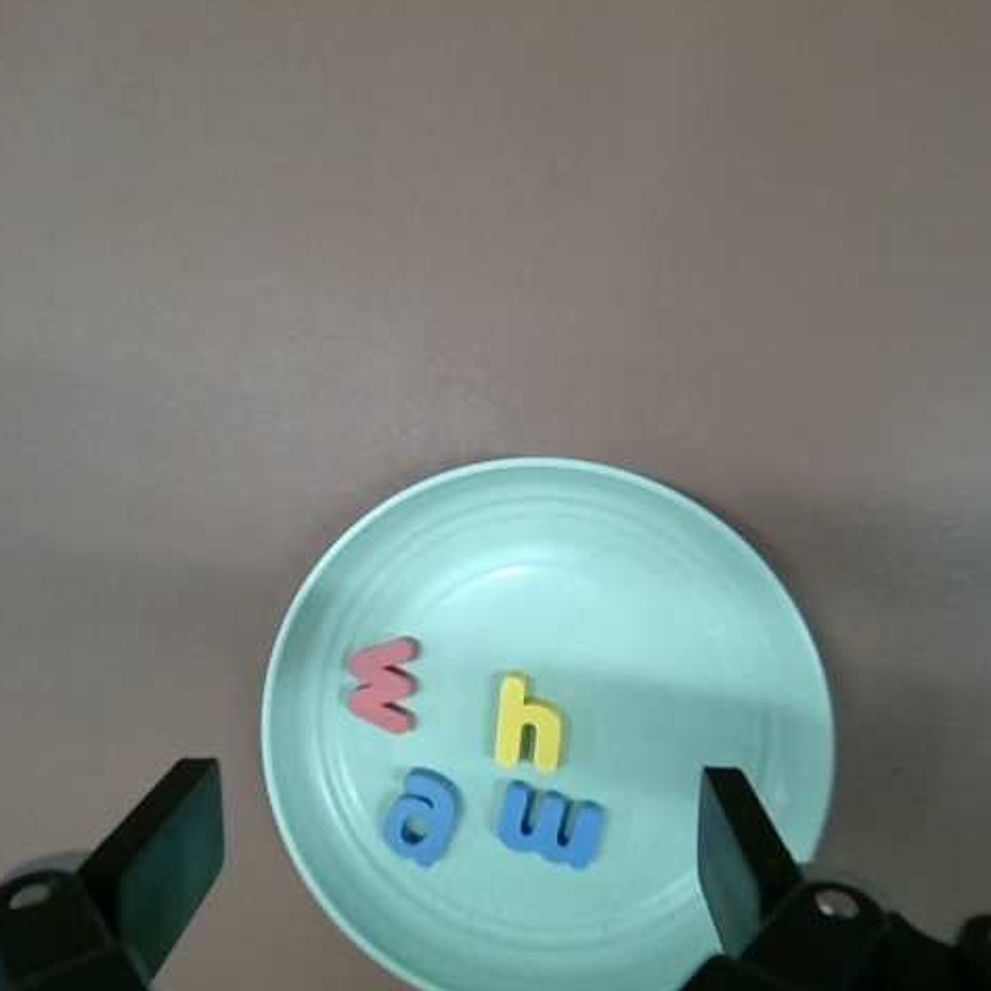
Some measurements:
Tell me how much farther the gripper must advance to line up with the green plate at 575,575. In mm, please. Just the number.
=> 137
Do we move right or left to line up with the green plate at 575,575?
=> right
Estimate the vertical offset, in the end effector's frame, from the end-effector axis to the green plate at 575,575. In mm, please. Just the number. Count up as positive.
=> 22
